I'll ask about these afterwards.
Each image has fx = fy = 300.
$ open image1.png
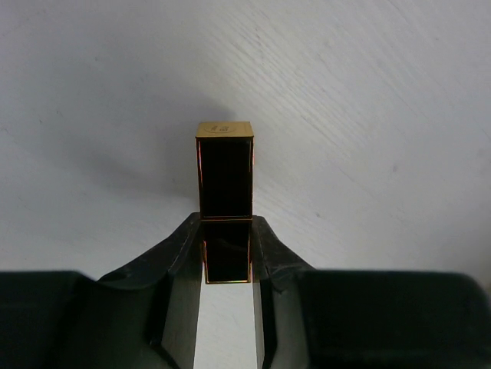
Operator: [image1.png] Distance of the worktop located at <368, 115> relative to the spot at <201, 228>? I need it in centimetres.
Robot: About 10.3cm
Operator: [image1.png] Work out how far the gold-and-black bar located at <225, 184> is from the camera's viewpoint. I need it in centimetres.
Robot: About 12.6cm
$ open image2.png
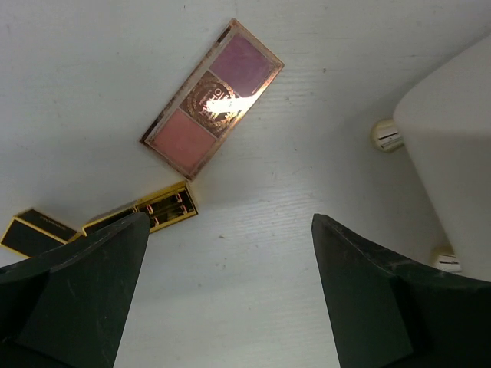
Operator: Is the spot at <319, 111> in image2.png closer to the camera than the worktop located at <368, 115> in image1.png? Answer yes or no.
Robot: No
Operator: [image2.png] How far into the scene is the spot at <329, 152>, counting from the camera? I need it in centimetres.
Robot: About 23.2cm
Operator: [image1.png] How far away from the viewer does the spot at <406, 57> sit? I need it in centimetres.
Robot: About 14.5cm
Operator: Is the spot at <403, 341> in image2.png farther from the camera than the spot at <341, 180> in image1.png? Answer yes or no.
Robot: No
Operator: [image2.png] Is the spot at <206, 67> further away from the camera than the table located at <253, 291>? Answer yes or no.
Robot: No
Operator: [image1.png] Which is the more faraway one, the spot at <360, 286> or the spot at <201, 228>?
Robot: The spot at <201, 228>
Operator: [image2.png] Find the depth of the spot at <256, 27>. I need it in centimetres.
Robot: About 20.7cm
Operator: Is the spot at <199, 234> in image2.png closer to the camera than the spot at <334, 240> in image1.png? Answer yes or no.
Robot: No
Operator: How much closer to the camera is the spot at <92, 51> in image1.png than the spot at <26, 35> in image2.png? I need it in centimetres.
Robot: 6.3cm
